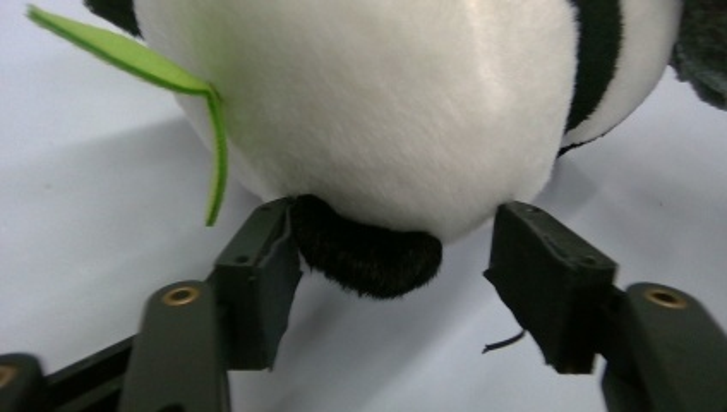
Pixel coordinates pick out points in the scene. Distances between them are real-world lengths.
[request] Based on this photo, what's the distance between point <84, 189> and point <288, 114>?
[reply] Approximately 4 inches.
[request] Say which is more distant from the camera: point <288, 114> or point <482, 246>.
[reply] Point <482, 246>.
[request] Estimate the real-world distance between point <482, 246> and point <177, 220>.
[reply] Approximately 5 inches.
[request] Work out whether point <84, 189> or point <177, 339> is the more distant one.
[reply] Point <84, 189>.
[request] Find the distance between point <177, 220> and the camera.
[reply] Approximately 6 inches.
